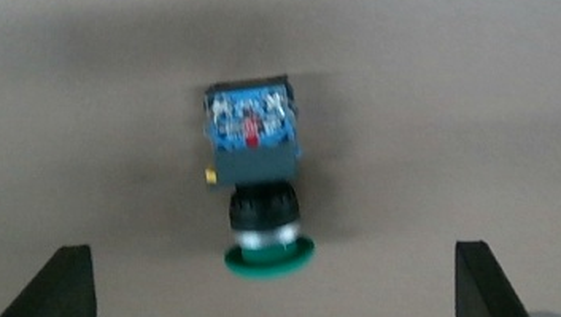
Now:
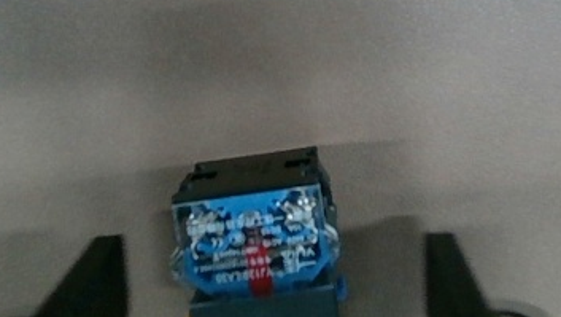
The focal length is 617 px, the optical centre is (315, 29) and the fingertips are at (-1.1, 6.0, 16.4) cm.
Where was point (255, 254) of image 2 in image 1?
[249, 124]
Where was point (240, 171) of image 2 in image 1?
[242, 83]
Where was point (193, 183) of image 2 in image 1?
[216, 88]
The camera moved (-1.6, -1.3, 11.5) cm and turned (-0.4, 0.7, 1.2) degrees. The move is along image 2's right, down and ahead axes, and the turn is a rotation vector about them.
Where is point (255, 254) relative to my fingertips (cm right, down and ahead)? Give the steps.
Match in image 1: (249, 124)
Lens distortion: small
With the camera's turn undone = (249, 124) rotated by (0.4, -0.7, -1.2) degrees = (243, 121)
Disparity in y = 121 - 254 = -133 px
Pixels from centre = 121 - 29 = 92 px
Depth = (focal length * move down - pixels from centre * move ahead) / disparity = (617 * (-1.3) - 92 * 11.5) / (-133) = (-802.1 - 1058) / (-133) = -1860.1 / (-133) = 14.0 cm
Right of the camera = (x - centre x) * depth / focal length = (255 - 315) * 14.0 / 617 = -1.4 cm
Down from the camera = (y - centre y) * depth / focal length = (254 - 29) * 14.0 / 617 = 5.1 cm
Offset = (right, down, depth) - fingertips = (-1.4, 5.1, 14.0) - (-1.1, 6.0, 16.4) = (-0.3, -0.9, -2.4) cm
Would closing now pinch that exact spot? maybe
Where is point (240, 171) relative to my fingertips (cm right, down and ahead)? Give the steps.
Match in image 1: (242, 83)
Lens distortion: small
With the camera's turn undone = (242, 83) rotated by (0.4, -0.7, -1.2) degrees = (235, 80)
Disparity in y = 80 - 171 = -91 px
Pixels from centre = 80 - 29 = 51 px
Depth = (focal length * move down - pixels from centre * move ahead) / disparity = (617 * (-1.3) - 51 * 11.5) / (-91) = (-802.1 - 586.5) / (-91) = -1388.6 / (-91) = 15.3 cm
Right of the camera = (x - centre x) * depth / focal length = (240 - 315) * 15.3 / 617 = -1.9 cm
Down from the camera = (y - centre y) * depth / focal length = (171 - 29) * 15.3 / 617 = 3.5 cm
Offset = (right, down, depth) - fingertips = (-1.9, 3.5, 15.3) - (-1.1, 6.0, 16.4) = (-0.8, -2.5, -1.1) cm
Would closing now pinch that exact spot? no
